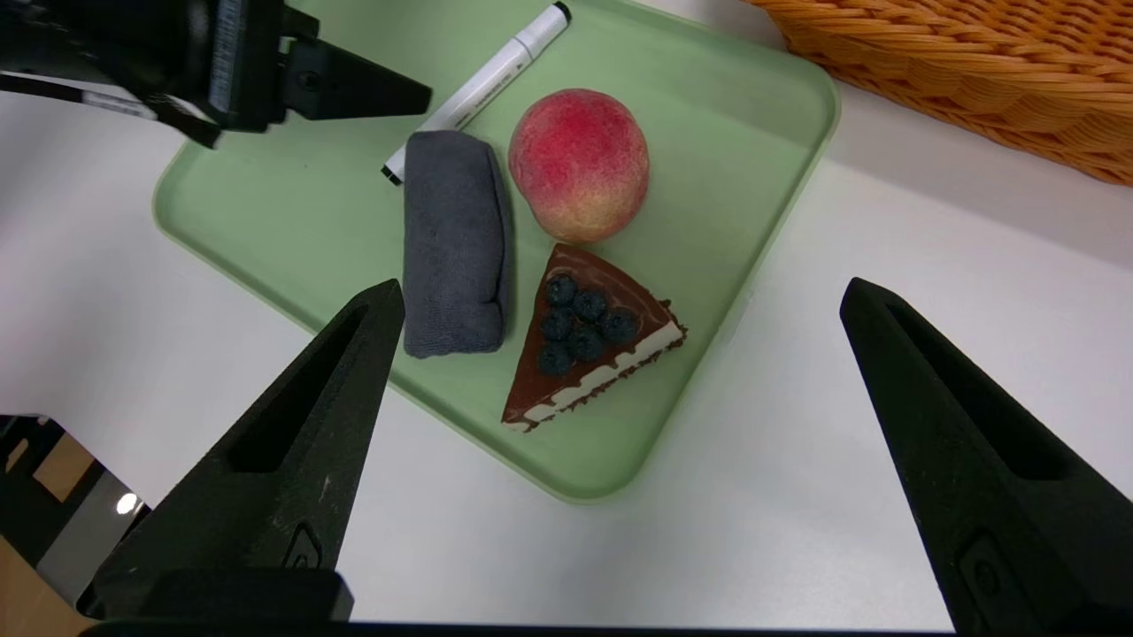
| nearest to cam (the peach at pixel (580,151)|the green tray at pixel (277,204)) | the peach |
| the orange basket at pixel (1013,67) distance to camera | 21 cm |
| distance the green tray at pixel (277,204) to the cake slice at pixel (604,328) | 25 cm |
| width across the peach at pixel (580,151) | 7 cm |
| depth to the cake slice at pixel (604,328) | 26 cm |
